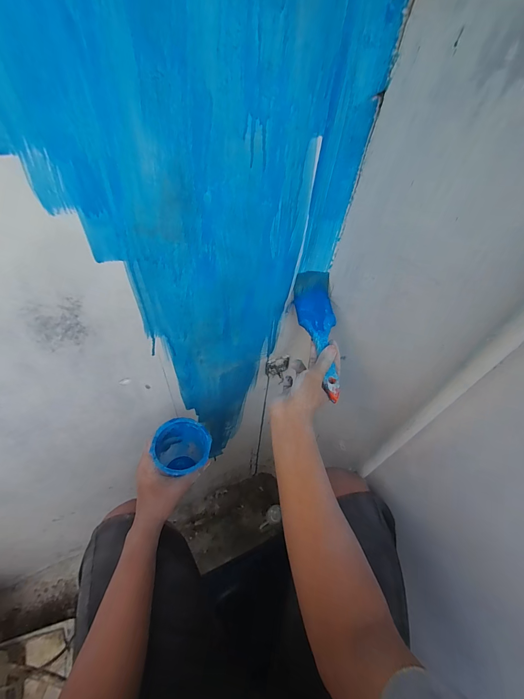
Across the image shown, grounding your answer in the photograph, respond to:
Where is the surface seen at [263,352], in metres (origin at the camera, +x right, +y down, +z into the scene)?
(0.004, 0.006, 0.591)

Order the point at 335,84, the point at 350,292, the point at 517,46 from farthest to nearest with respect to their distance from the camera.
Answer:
the point at 350,292 > the point at 335,84 > the point at 517,46

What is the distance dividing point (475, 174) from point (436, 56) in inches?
4.26

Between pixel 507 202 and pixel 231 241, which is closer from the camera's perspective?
pixel 507 202

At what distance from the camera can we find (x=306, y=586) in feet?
1.07

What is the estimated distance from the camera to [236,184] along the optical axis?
32.2 cm

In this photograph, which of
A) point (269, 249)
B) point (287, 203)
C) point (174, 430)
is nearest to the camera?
point (287, 203)

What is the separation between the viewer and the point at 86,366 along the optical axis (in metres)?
0.43

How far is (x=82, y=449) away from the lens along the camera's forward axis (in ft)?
1.89

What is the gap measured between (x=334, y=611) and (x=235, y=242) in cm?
41.8

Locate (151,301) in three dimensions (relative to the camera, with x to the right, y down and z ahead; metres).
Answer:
(-0.142, -0.062, 0.388)

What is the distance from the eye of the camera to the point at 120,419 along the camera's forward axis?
0.55 m

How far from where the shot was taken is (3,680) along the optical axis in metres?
0.65

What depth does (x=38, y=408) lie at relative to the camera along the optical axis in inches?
17.59

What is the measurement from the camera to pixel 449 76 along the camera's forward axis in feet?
0.83

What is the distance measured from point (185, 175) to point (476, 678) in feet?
2.38

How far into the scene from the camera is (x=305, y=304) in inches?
18.67

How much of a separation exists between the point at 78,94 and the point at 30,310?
0.708 feet

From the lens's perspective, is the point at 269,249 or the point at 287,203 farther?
the point at 269,249

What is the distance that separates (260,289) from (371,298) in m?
0.16

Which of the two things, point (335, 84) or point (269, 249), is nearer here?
point (335, 84)

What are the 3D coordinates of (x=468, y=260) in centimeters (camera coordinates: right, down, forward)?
(19.4, -8.4, 28.1)

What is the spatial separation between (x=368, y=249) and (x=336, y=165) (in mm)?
111
